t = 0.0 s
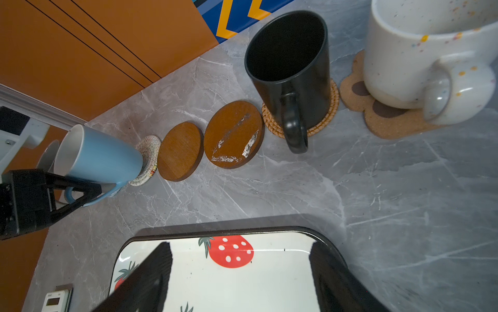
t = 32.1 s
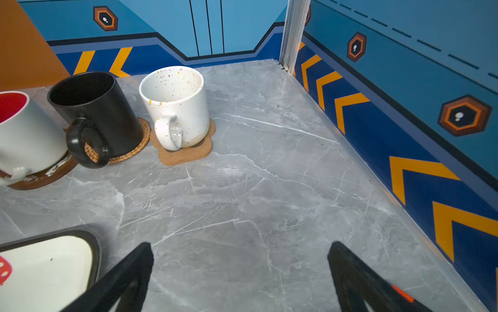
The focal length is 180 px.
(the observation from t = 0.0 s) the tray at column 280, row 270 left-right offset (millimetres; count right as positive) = +43
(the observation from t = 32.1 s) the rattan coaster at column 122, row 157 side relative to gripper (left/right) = left
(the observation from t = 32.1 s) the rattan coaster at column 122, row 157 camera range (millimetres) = 291
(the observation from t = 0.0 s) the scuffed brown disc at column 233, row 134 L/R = left
